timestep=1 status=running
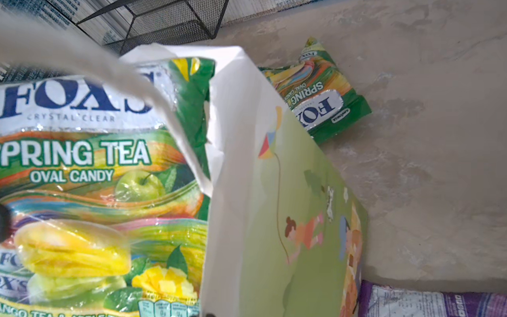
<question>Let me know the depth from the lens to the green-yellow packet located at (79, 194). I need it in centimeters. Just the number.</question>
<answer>10.9</answer>
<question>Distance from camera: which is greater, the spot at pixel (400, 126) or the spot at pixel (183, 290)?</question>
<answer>spot at pixel (400, 126)</answer>
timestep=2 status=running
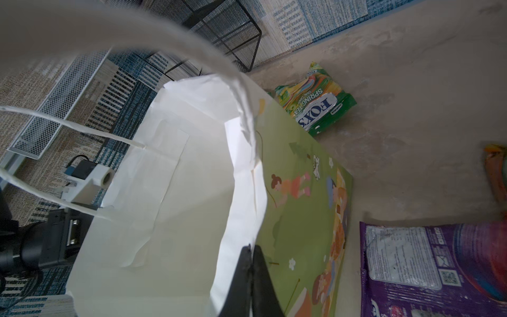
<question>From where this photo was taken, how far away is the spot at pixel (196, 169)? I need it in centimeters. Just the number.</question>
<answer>23.0</answer>
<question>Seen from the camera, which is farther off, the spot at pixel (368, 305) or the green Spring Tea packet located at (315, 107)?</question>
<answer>green Spring Tea packet located at (315, 107)</answer>
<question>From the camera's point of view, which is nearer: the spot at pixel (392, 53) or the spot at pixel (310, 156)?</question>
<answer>spot at pixel (310, 156)</answer>
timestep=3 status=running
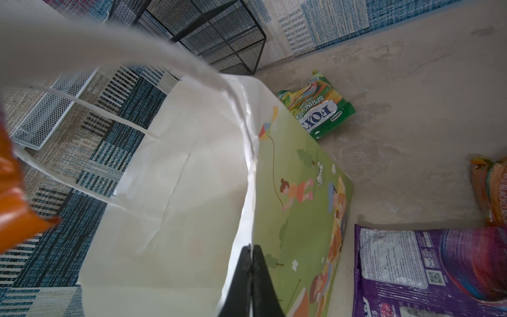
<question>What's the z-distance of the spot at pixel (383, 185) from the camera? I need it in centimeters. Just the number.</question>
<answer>26.7</answer>
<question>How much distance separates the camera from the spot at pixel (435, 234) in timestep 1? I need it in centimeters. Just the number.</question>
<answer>29.6</answer>
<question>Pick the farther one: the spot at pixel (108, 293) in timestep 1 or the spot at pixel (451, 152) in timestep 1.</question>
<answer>spot at pixel (451, 152) in timestep 1</answer>
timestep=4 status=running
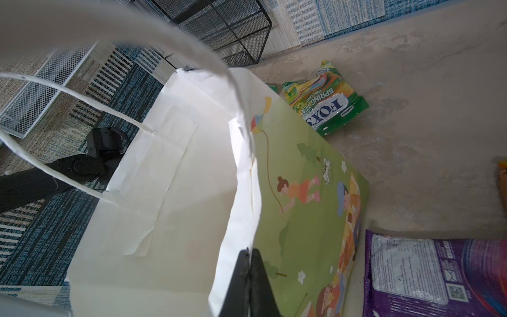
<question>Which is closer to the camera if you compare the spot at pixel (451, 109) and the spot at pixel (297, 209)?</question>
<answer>spot at pixel (297, 209)</answer>
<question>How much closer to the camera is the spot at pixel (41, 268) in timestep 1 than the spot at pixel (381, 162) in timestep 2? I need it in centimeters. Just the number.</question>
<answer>15.9</answer>
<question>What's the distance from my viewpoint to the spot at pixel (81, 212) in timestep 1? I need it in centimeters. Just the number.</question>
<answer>10.9</answer>
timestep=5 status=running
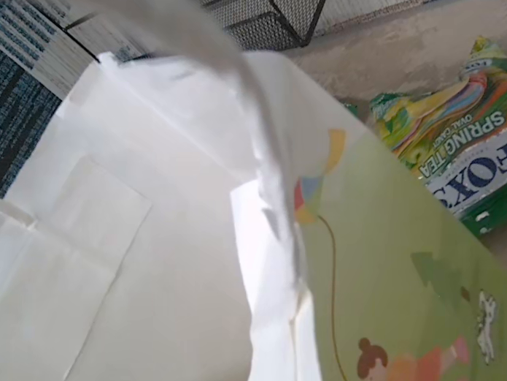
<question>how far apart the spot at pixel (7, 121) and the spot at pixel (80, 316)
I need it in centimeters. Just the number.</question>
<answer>58.0</answer>
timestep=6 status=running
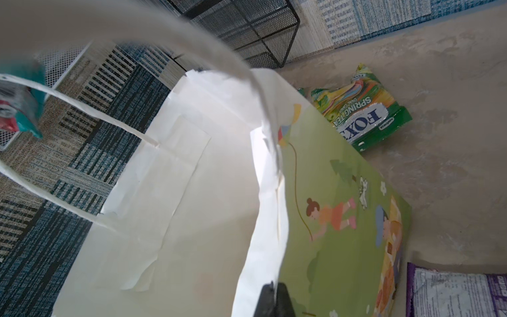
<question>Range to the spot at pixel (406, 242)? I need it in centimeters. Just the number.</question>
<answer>24.5</answer>
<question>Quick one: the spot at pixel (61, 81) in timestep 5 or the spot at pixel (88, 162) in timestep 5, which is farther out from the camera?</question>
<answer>spot at pixel (61, 81) in timestep 5</answer>
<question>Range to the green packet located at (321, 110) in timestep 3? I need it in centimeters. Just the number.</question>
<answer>35.3</answer>
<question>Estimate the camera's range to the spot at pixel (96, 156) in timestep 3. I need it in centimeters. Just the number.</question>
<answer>58.5</answer>
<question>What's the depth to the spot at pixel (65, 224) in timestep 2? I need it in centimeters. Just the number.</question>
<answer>21.9</answer>
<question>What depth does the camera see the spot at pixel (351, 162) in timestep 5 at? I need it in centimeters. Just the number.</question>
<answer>13.9</answer>
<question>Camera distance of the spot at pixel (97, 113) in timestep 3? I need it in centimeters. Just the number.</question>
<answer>57.7</answer>
